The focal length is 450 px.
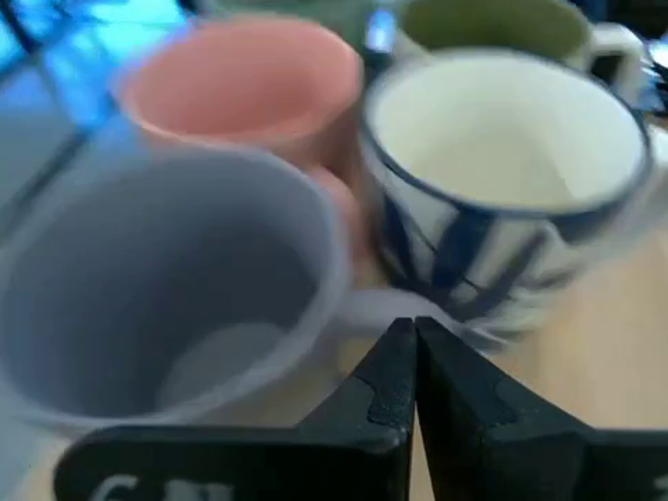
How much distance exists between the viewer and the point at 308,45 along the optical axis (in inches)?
7.78

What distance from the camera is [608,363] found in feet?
1.113

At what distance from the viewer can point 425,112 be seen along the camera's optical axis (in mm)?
157

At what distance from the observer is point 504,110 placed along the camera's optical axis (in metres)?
0.158

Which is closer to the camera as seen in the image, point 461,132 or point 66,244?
point 66,244

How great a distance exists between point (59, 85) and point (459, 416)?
2.720 meters

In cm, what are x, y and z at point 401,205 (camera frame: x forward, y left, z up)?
(12.9, -2.0, 1.3)

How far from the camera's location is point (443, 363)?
7.7 cm

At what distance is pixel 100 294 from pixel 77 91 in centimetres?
251.6

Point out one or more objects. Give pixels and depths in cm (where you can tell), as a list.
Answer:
- white mug (504, 166): 15.8 cm
- purple-blue mug (157, 320)

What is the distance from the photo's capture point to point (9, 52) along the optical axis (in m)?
2.516

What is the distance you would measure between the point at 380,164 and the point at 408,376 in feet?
0.236

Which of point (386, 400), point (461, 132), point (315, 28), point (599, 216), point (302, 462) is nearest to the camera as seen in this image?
point (302, 462)

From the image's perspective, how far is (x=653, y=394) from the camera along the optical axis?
0.321 m

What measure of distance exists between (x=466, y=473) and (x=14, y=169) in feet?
7.368

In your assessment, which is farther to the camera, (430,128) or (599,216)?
(430,128)

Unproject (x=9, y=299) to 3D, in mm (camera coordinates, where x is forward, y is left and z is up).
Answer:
(110, 75, -12)

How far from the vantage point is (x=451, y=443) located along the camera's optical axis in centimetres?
7.1
